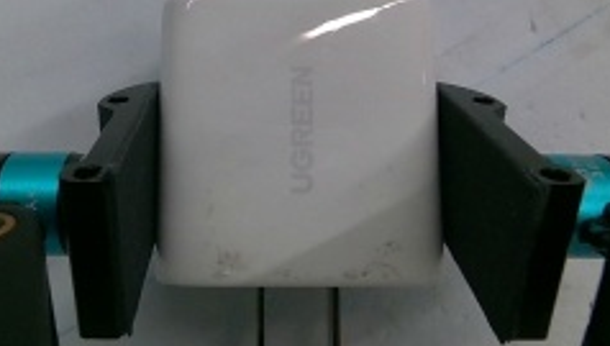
(1) Is the gap between the camera and the point at (580, 55) smaller than 200 mm? (Y/N)
Solution: Y
(2) Tell me which of the white UGREEN wall charger located at (298, 142) and the point at (565, 111) sits nearer to the lens. Answer in a sentence.
Solution: Pretty sure it's the white UGREEN wall charger located at (298, 142).
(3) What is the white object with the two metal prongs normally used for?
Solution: Charging electronic devices
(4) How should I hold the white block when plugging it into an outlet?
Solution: By its plastic body, not the prongs
(5) Need depth of the point at (442, 60) from the camera. Answer in millimeters. Tell me briefly.
Solution: 120 mm or so.
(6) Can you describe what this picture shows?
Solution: A glossy white UGREEN charger sits between two black gripper fingers with teal parts beside them, over a pale surface.
